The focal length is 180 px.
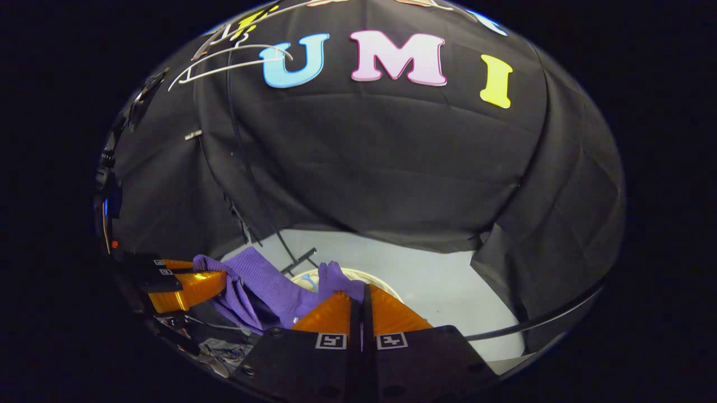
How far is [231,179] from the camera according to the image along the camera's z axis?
779 mm

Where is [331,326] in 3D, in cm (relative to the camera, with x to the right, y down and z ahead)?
(-1.5, 7.4, 7.5)

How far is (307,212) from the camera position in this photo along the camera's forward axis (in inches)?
40.78

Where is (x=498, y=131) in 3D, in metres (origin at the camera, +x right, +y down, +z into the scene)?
(0.581, -0.355, 0.512)

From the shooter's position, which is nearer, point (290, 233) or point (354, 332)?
point (354, 332)

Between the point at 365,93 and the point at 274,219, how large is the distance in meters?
0.95

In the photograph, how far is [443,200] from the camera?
809 mm

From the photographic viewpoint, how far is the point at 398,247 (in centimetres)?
101.0

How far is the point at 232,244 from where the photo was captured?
1138 millimetres

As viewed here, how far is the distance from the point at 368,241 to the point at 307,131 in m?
0.77

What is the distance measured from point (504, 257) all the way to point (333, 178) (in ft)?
3.51

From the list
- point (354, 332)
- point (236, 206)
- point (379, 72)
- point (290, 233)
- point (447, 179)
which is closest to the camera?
point (354, 332)

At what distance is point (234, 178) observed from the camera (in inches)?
30.63

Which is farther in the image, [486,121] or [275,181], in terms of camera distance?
[275,181]

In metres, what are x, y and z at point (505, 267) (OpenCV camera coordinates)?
(0.840, 0.404, 0.712)

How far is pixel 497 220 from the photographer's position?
2.710ft

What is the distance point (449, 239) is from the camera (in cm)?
96.8

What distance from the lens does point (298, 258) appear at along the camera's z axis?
1021mm

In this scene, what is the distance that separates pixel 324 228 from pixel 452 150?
90.4cm

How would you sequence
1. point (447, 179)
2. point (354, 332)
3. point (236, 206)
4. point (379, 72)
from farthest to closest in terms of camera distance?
point (236, 206) → point (447, 179) → point (379, 72) → point (354, 332)

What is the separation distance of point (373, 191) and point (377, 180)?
7.2 centimetres

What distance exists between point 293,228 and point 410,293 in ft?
2.81

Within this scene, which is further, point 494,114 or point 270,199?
point 270,199
